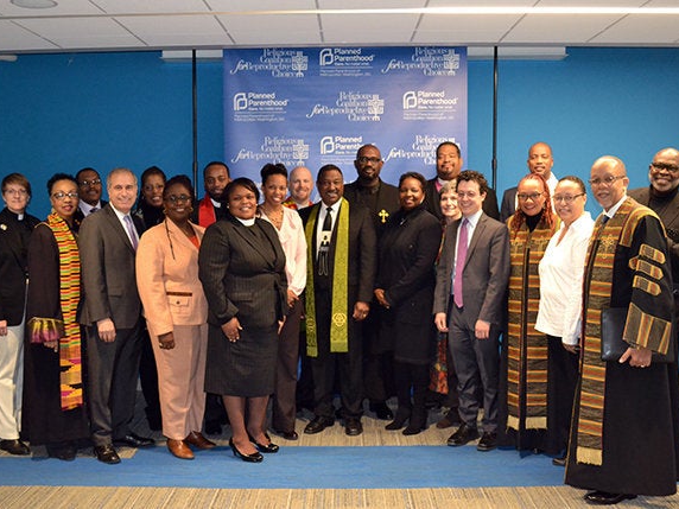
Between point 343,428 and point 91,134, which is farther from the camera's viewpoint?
point 91,134

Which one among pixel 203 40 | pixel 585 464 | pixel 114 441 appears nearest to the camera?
pixel 585 464

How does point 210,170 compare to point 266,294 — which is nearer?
point 266,294

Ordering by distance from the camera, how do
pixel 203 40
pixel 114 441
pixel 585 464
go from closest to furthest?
pixel 585 464
pixel 114 441
pixel 203 40

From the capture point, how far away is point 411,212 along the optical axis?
13.7ft

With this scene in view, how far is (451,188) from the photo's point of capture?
415 cm

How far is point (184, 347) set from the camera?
3830 millimetres

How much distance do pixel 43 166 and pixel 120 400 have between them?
2.75 m

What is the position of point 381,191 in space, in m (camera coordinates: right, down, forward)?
(0.29, -0.43, 4.53)

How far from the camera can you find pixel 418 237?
410cm

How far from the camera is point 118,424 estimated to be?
406 centimetres

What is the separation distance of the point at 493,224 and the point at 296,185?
4.45ft

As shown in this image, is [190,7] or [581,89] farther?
[581,89]

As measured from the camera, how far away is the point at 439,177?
15.6 feet

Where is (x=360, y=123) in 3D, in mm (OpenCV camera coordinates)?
(177, -1113, 5629)

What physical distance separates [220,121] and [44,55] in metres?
1.62

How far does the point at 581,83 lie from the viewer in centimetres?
572

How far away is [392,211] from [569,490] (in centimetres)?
202

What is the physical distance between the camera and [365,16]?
15.2 ft

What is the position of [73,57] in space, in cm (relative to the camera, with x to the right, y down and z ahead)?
(-231, -171, 574)

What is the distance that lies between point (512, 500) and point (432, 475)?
48 centimetres

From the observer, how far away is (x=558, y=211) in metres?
3.54

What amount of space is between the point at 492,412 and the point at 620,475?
3.13ft
